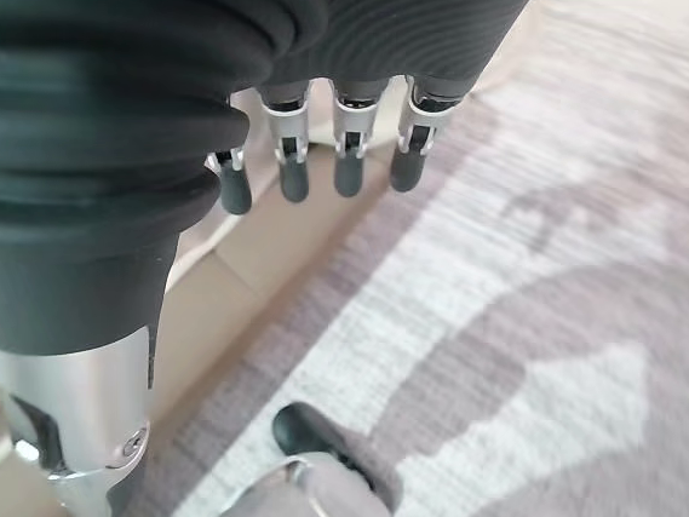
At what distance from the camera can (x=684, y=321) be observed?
557 mm

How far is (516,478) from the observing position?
19.05 inches

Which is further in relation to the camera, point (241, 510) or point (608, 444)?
point (608, 444)

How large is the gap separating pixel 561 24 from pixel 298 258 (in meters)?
0.744

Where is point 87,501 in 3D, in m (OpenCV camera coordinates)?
(-0.050, 0.048, 0.070)

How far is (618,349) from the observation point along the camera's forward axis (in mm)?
543

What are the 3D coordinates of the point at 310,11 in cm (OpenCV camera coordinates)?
(-0.6, -4.1, 6.5)

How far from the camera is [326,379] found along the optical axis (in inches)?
20.71

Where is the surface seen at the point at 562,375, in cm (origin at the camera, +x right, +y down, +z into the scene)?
(28.4, 15.5, 53.0)

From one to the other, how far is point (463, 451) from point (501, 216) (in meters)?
0.345

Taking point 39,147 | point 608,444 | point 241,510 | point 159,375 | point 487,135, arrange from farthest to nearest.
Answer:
1. point 487,135
2. point 608,444
3. point 159,375
4. point 241,510
5. point 39,147

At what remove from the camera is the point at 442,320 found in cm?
55.7

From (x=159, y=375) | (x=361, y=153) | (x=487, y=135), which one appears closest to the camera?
(x=361, y=153)

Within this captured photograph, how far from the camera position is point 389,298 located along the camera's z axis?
569 mm

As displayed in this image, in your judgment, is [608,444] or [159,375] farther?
[608,444]

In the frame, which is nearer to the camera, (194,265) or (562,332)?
(194,265)

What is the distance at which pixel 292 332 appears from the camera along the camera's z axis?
0.549m

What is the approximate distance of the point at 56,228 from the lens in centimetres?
4.9

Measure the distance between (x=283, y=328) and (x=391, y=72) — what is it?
48.6 centimetres

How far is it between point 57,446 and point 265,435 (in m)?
0.485

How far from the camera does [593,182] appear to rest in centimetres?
64.3

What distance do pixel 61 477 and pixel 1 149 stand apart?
5.8 cm

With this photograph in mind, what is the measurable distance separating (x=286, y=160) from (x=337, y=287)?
1.352 feet
